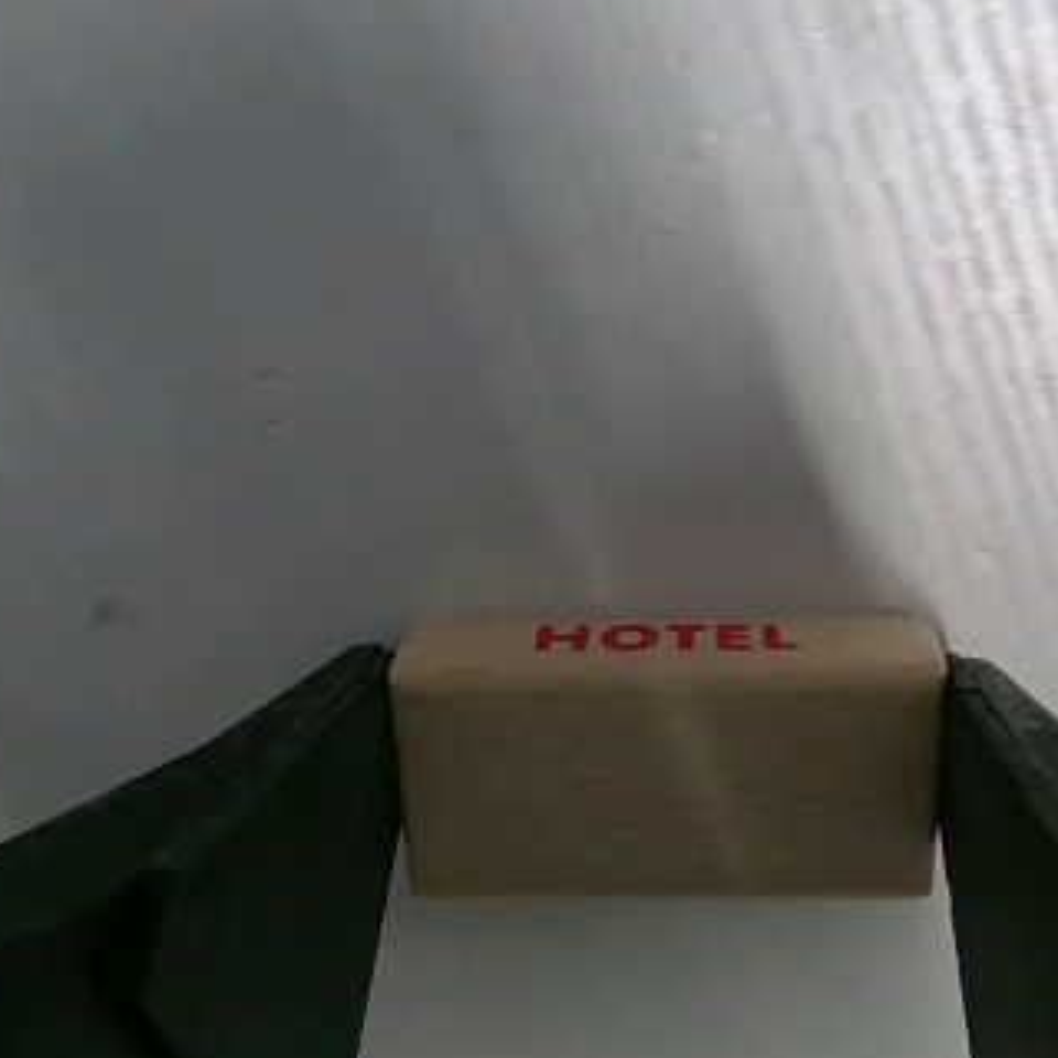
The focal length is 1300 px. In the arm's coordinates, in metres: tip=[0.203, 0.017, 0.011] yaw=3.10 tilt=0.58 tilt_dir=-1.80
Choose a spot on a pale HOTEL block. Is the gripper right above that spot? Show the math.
Pale HOTEL block: at (672, 785)
Going straight down, the gripper lands at: (672, 684)
Gap right in the picture ≈ -0.001 m
Gap up in the picture ≈ -0.006 m
Picture right, in the arm's axes = (cos(yaw), sin(yaw)) = (cos(3.10), sin(3.10)) = (-0.999, 0.042)
Picture up, in the arm's axes = (-sin(yaw), cos(yaw)) = (-0.042, -0.999)
Move = gap right · picture right + gap up · picture up = -0.001 · (-0.999, 0.042) + (-0.006) · (-0.042, -0.999) = (0.001, 0.006) m
Target = tip + move = (0.203, 0.017) + (0.001, 0.006) = (0.204, 0.023) m
Length of the move = √(0.001² + 0.006²) = 0.006 m
Lined up (within 0.02 m)? 0.006 < 0.02, so yes
